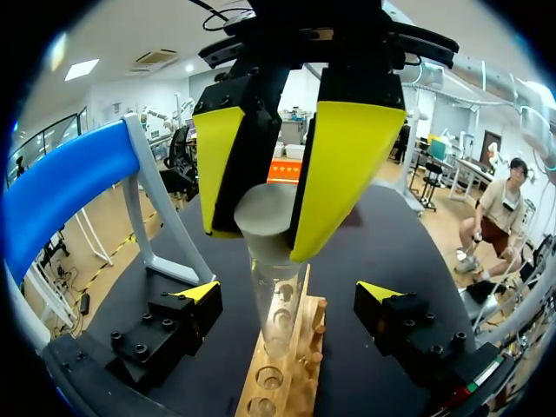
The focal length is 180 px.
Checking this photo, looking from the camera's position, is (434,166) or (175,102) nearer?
(434,166)

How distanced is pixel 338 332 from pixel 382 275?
0.464ft

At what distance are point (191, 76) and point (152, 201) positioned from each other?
6.67 m

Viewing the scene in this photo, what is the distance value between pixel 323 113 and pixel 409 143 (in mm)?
2455

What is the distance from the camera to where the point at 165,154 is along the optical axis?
13.014 ft

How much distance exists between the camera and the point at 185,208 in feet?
1.52

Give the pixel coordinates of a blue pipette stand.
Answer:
(61,188)

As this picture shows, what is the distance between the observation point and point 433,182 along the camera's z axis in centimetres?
188.9

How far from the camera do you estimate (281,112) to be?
11.520 ft

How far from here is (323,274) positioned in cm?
30.0

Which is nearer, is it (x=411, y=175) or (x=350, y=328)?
(x=350, y=328)

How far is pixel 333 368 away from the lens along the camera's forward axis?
16.6 cm

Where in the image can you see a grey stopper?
[265,213]

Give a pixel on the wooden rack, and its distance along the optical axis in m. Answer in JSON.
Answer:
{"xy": [299, 369], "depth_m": 0.158}

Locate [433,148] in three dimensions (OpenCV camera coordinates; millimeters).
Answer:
(2005, -948, 1805)

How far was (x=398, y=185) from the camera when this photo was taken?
6.862 ft

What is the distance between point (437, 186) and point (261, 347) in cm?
279.9

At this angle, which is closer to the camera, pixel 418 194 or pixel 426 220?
pixel 426 220

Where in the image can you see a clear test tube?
(278, 300)

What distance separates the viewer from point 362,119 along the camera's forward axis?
6.1cm

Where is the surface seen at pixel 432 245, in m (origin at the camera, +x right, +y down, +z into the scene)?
(0.367, 0.071, 0.356)
